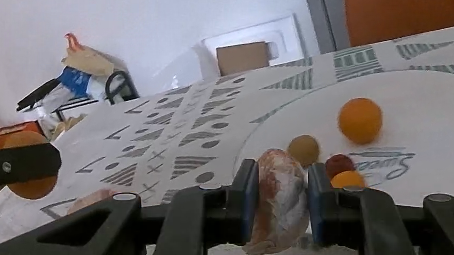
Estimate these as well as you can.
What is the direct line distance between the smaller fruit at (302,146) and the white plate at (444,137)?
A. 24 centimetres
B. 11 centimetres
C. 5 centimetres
B. 11 centimetres
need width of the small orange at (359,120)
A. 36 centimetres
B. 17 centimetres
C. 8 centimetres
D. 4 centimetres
D. 4 centimetres
